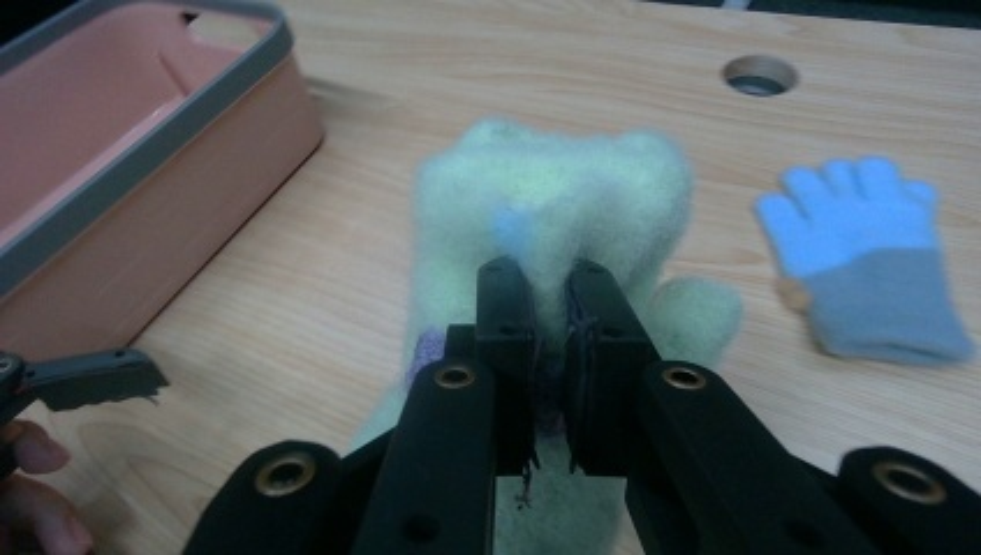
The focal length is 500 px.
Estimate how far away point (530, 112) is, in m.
0.364
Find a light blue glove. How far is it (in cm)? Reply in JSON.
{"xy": [850, 225], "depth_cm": 25.8}
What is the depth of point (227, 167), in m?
0.304
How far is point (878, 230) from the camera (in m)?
0.252
